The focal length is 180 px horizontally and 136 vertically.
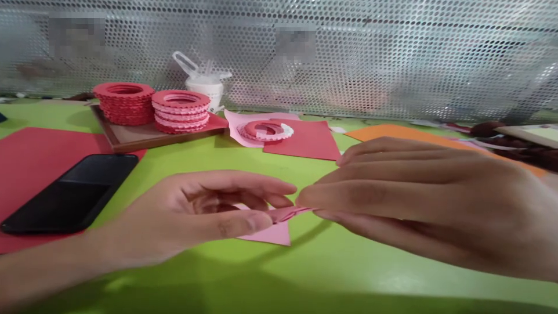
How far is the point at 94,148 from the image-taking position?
0.27 meters

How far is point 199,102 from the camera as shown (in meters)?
0.34

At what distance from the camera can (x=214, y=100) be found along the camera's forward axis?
48.0 centimetres

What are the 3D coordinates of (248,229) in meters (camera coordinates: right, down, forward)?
(-0.015, 0.048, 0.088)

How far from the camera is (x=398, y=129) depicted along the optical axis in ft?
2.00

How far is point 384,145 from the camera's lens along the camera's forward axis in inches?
4.95

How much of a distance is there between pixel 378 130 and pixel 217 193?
550 millimetres

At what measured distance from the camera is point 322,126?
51.5 cm

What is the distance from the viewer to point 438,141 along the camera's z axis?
546 mm

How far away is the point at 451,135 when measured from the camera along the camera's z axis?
630 millimetres

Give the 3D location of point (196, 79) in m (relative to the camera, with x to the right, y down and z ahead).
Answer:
(-0.196, -0.248, 0.420)

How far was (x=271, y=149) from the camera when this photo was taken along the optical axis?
1.232 feet

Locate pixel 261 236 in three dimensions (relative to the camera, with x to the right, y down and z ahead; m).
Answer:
(-0.018, 0.111, 0.190)

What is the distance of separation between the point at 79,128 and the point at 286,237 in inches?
18.91
